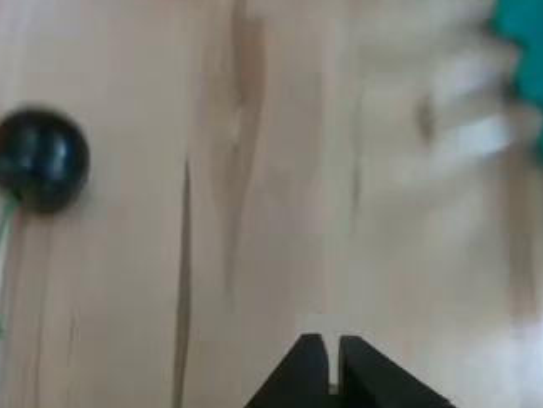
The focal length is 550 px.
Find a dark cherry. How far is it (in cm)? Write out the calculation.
Location: (36, 151)
Edges: (9, 195), (67, 119)
Size in the image = sqrt((67 - 9)^2 + (195 - 119)^2) = 96 px
Physical size ≈ 2.2 cm
Distance = focal length * physical size / size in the image = 550 * 2.2 / 96 = 12.6 cm
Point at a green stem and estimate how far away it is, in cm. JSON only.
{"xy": [10, 202], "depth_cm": 13.8}
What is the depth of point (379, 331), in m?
0.175
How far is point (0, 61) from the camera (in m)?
0.143
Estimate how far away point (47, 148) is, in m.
0.124
